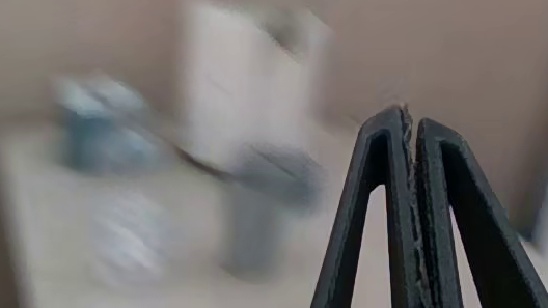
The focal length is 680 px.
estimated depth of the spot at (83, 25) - 1.22 metres
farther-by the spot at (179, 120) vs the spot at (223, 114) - 0.25 metres
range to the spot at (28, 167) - 1.08 metres
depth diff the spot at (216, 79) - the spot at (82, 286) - 0.33 metres
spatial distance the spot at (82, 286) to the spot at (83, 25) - 0.59 metres
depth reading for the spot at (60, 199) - 0.97 metres
